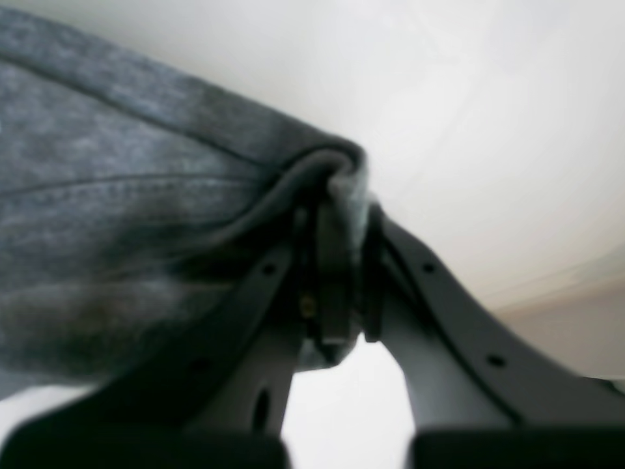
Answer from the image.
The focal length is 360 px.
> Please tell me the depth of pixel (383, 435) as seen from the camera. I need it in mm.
475
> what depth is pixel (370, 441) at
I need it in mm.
464
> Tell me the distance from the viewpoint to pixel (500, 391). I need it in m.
0.049
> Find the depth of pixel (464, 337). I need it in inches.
2.4
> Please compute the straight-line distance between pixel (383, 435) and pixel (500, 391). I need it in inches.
19.6
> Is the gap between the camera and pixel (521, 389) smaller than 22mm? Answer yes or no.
No
